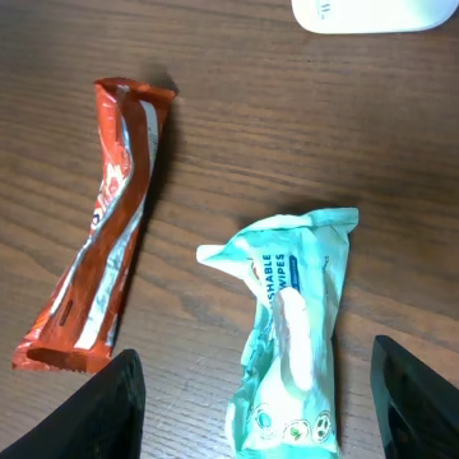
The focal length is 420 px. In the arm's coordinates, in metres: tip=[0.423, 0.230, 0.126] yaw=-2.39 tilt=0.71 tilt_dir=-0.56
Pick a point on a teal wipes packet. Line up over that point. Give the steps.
Teal wipes packet: at (287, 253)
Spot straight below the gripper: (291, 358)
Gap right in the picture ≈ -0.001 m
Gap up in the picture ≈ 0.047 m
Picture right, in the arm's axes = (cos(yaw), sin(yaw)) = (cos(-2.39), sin(-2.39)) = (-0.731, -0.683)
Picture up, in the arm's axes = (-sin(yaw), cos(yaw)) = (0.683, -0.731)
Move = gap right × picture right + gap up × picture up = -0.001 × (-0.731, -0.683) + 0.047 × (0.683, -0.731) = (0.033, -0.034) m
Target = tip + move = (0.423, 0.230) + (0.033, -0.034) = (0.456, 0.196) m
Length of the move = √(0.033² + (-0.034)²) = 0.047 m
Already lined up (within 0.02 m)? 0.047 ≥ 0.02, so no
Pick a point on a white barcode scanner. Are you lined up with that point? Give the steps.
White barcode scanner: at (422, 18)
Spot straight below the gripper: (291, 358)
Gap right in the picture ≈ 0.075 m
Gap up in the picture ≈ 0.179 m
Picture right, in the arm's axes = (cos(yaw), sin(yaw)) = (cos(-2.39), sin(-2.39)) = (-0.731, -0.683)
Picture up, in the arm's axes = (-sin(yaw), cos(yaw)) = (0.683, -0.731)
Move = gap right × picture right + gap up × picture up = 0.075 × (-0.731, -0.683) + 0.179 × (0.683, -0.731) = (0.067, -0.182) m
Target = tip + move = (0.423, 0.230) + (0.067, -0.182) = (0.490, 0.048) m
Length of the move = √(0.067² + (-0.182)²) = 0.194 m
Lined up (within 0.02 m)? 0.194 ≥ 0.02, so no
